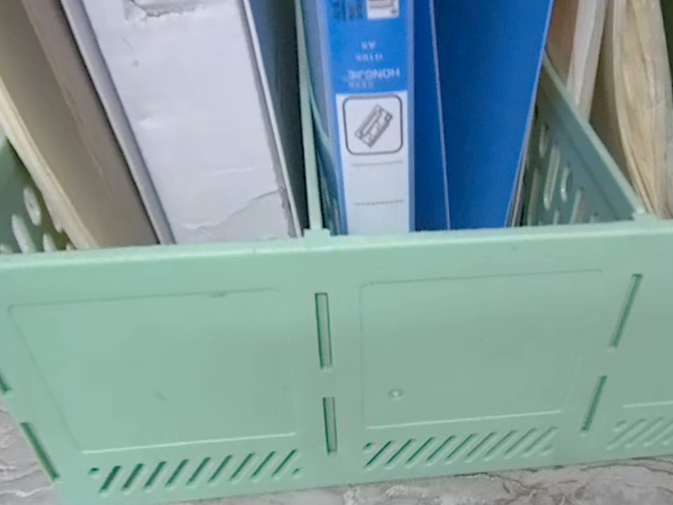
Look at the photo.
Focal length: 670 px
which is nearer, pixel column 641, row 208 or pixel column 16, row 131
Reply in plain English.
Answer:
The nearer one is pixel column 641, row 208.
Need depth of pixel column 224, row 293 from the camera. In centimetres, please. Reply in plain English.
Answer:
I'd say 16.3 cm.
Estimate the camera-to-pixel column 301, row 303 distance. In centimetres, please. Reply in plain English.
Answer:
It's roughly 16.5 cm from the lens.
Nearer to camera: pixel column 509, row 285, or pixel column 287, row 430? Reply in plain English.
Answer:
Pretty sure it's pixel column 509, row 285.
